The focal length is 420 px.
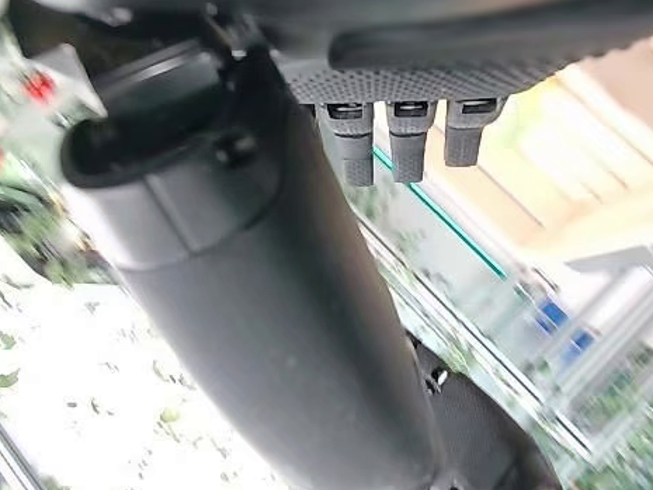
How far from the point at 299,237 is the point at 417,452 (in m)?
0.063

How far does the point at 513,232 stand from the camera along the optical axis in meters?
0.644

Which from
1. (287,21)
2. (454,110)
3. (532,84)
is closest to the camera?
(287,21)

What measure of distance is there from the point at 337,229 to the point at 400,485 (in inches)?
2.50

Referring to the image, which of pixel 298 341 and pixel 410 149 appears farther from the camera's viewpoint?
pixel 410 149

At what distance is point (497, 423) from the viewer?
293 mm

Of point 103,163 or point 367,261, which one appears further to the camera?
point 367,261

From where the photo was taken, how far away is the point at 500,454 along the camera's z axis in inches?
10.91

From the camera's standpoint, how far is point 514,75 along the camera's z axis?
0.241 feet

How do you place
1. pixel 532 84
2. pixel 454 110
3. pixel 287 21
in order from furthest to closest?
1. pixel 454 110
2. pixel 532 84
3. pixel 287 21

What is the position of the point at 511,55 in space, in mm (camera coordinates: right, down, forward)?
(28, -29, 62)

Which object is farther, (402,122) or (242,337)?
(402,122)

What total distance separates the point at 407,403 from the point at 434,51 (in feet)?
0.234

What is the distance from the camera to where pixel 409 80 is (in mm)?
80

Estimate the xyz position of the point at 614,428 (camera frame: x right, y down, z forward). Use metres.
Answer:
(0.684, 0.437, 0.982)

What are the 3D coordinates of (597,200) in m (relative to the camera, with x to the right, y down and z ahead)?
(0.387, -0.065, 0.580)

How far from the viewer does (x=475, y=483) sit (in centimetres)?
27.3

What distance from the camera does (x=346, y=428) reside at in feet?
0.278

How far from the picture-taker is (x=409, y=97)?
0.309ft

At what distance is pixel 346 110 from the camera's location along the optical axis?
13.1 centimetres

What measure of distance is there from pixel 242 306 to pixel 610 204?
1.935 ft

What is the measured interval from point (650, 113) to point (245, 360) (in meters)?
0.342
